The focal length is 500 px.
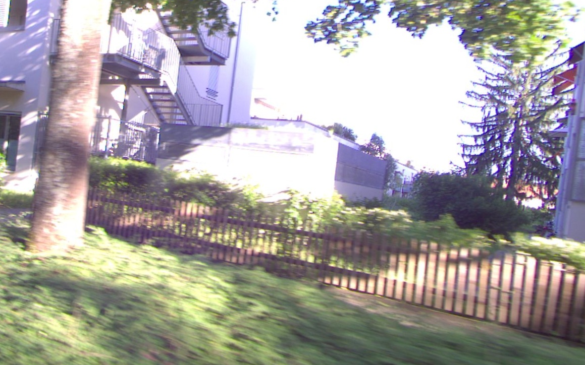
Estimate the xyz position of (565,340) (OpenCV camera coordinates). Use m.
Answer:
(3.02, 1.72, 6.10)

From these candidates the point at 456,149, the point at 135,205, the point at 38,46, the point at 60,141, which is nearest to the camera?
the point at 60,141

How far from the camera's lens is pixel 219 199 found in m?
8.40

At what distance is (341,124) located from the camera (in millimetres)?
52915

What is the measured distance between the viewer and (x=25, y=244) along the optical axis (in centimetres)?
440

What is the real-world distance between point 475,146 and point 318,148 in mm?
49258

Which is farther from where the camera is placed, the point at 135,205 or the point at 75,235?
the point at 135,205

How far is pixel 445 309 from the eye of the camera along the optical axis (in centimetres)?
657

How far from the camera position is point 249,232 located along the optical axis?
26.5 ft

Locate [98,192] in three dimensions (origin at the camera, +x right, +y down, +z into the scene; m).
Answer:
(-3.69, 0.18, 9.07)

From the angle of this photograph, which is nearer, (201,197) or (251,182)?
(201,197)

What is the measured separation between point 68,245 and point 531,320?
5.79 m

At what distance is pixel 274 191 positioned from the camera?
11710mm

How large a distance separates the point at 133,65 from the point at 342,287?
10692 millimetres

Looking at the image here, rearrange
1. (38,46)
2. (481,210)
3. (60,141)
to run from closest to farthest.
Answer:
(60,141) < (38,46) < (481,210)

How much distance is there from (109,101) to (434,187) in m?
16.2

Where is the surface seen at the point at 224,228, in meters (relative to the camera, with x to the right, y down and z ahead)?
(-1.09, 0.71, 7.83)

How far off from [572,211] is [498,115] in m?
39.9

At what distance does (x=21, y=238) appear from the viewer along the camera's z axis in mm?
4313

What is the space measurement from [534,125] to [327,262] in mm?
49301

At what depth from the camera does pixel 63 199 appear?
4.13m

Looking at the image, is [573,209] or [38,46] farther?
[38,46]

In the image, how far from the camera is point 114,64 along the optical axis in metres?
15.5
